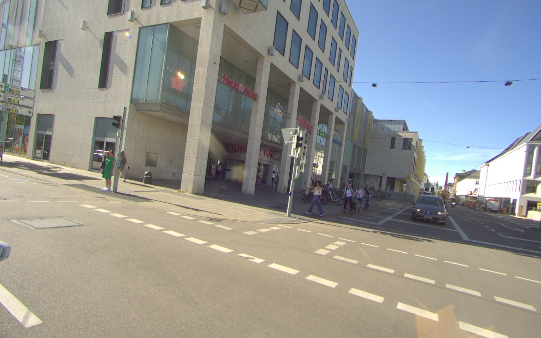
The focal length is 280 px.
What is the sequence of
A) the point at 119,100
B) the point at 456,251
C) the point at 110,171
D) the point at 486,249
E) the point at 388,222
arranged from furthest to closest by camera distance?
the point at 119,100 > the point at 388,222 > the point at 110,171 > the point at 486,249 > the point at 456,251

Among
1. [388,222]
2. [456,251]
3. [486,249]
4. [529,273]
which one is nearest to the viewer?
[529,273]

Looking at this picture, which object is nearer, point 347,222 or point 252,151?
point 347,222

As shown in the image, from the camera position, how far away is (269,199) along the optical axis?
1826 cm

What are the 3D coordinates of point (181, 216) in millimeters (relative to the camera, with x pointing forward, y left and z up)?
(8860, 2880, -1221)

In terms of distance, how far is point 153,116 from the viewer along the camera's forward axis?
1840cm

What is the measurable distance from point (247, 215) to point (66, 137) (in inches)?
676

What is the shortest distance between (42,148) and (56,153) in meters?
2.00

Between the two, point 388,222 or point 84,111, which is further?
point 84,111

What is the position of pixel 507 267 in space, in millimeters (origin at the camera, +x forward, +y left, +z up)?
(7269, -6168, -2279)

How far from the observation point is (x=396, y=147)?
200 feet

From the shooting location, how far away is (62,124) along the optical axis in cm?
2034

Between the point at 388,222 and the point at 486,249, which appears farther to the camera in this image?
the point at 388,222

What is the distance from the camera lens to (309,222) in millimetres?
11240

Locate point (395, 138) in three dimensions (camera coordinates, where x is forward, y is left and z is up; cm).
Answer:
(6120, -2724, 804)

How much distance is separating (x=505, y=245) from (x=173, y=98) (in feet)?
58.9

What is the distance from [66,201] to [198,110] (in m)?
7.83

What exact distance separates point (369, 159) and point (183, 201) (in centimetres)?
5831

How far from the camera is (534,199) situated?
162 ft

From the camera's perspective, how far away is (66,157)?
1991cm

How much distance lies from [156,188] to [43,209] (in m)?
8.70

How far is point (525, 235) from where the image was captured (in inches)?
609

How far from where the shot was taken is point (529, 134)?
5877cm
